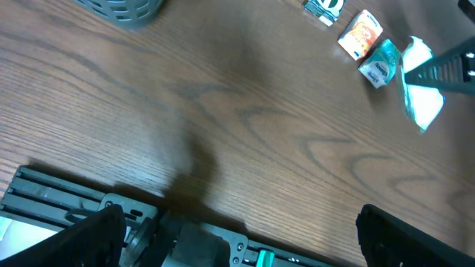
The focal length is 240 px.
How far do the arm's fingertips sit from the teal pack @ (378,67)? 0.439 meters
